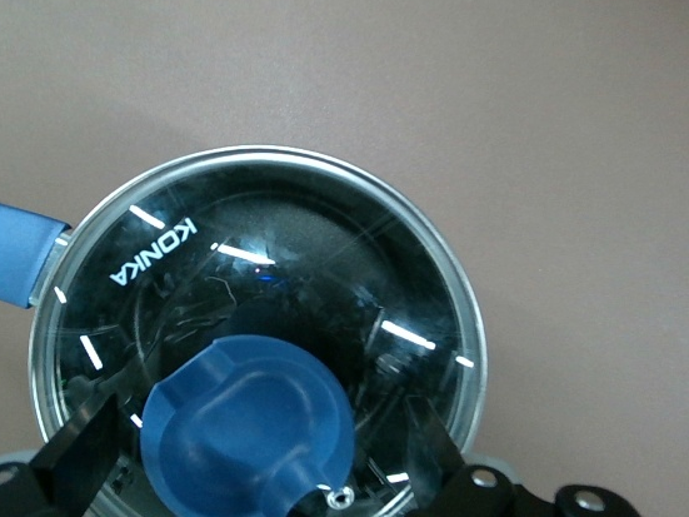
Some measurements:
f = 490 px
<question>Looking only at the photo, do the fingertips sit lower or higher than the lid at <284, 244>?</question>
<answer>The fingertips are lower in the photo.</answer>
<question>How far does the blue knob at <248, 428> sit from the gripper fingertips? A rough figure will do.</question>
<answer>Around 3 cm to the blue knob at <248, 428>.</answer>
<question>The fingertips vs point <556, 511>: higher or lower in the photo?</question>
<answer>In the photo, the fingertips appear higher than point <556, 511>.</answer>
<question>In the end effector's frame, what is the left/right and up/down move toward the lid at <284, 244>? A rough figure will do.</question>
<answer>Move 1 cm right and 5 cm up.</answer>
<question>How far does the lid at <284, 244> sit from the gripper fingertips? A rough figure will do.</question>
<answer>Around 6 cm to the lid at <284, 244>.</answer>
